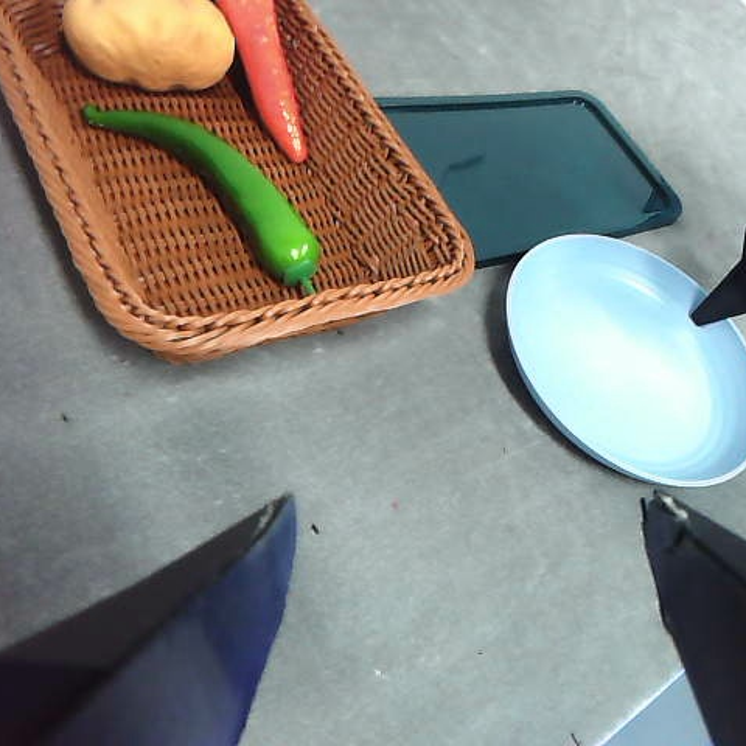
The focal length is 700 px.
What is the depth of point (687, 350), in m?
0.521
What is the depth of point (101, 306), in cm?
29.4
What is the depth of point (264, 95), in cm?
44.0
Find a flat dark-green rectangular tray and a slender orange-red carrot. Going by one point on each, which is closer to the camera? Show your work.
Flat dark-green rectangular tray: at (532, 165), depth ≈ 57.2 cm
Slender orange-red carrot: at (263, 75), depth ≈ 43.9 cm
Comparison: 43.9 < 57.2
Answer: slender orange-red carrot
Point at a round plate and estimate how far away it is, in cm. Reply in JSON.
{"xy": [636, 358], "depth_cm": 49.5}
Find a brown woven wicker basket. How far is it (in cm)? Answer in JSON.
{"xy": [355, 289], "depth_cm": 34.4}
